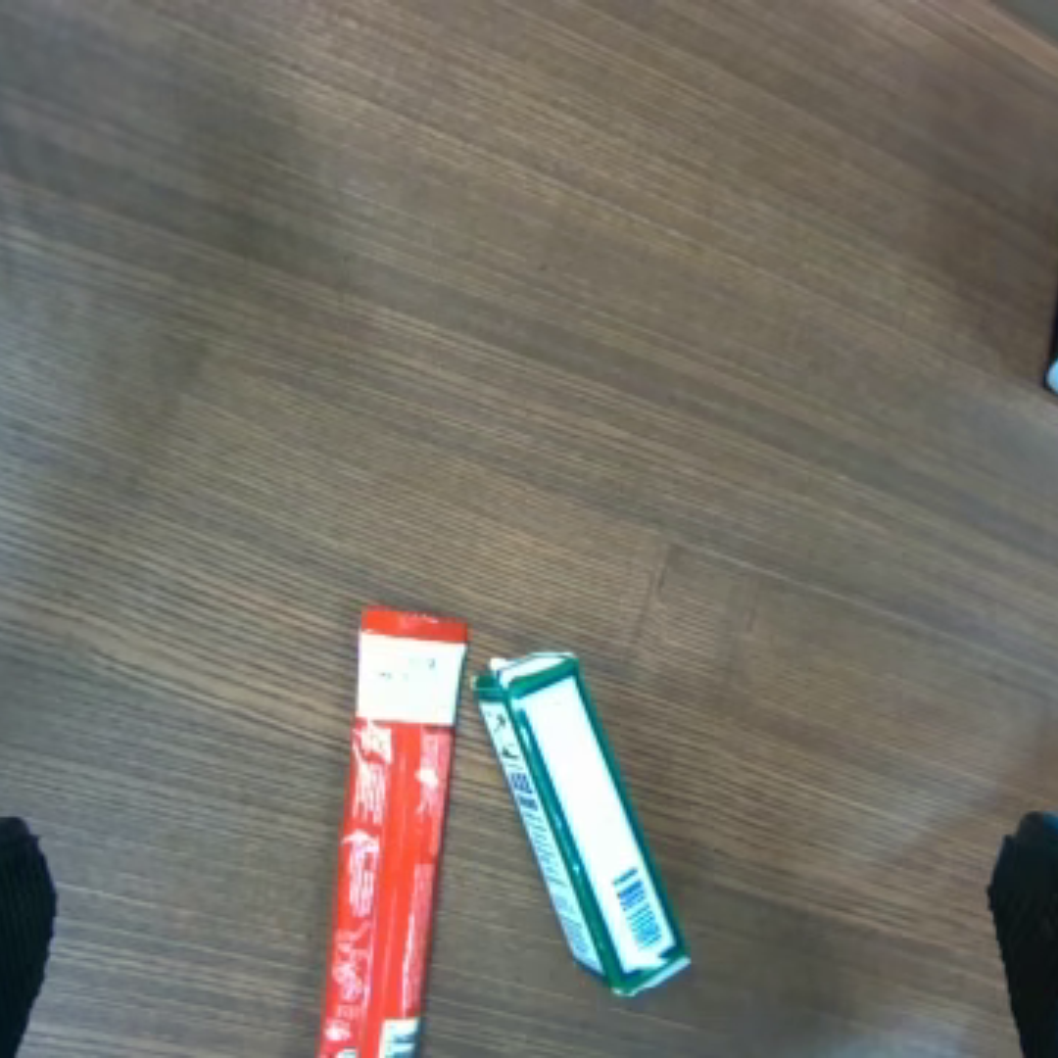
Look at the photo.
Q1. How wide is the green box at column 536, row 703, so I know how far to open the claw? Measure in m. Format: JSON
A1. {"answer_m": 0.031}

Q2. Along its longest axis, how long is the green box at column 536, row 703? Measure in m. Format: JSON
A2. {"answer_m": 0.099}

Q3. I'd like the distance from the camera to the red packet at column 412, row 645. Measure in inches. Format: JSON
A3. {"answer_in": 11.4}

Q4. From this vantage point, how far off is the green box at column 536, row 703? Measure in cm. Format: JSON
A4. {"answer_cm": 27.0}

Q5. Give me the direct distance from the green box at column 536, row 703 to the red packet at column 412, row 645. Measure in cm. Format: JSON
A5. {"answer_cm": 4.4}

